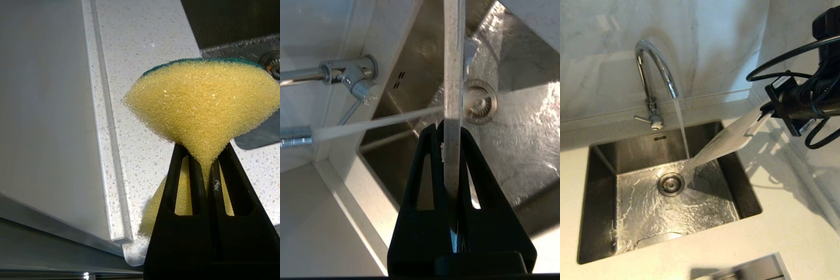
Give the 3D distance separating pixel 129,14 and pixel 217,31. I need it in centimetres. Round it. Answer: 27 centimeters
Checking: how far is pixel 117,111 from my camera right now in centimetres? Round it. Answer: 43 centimeters
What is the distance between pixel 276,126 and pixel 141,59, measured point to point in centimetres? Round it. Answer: 35 centimeters
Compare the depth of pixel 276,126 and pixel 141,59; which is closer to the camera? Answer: pixel 141,59
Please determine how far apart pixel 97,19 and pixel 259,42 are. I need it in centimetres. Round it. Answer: 44 centimeters
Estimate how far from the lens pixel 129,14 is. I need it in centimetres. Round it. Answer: 53 centimeters
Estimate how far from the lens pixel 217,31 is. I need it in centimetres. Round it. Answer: 69 centimeters
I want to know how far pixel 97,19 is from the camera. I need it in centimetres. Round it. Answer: 54 centimeters
